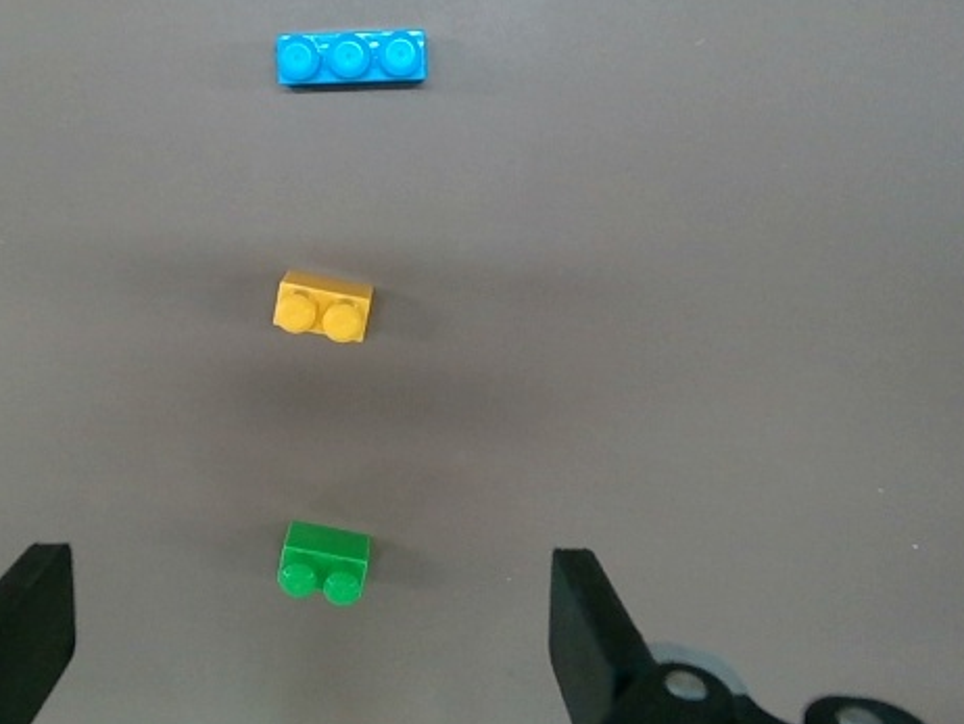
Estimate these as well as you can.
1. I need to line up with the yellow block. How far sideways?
Left by 25mm
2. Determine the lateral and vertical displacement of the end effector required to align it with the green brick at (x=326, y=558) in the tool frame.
Left by 20mm and down by 189mm
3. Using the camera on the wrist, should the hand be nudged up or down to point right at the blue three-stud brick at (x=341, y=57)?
Up
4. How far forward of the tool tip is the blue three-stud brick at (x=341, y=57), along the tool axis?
Approx. 350mm
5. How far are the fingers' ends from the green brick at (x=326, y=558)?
Approx. 445mm
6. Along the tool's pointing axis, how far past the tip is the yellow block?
Approx. 380mm
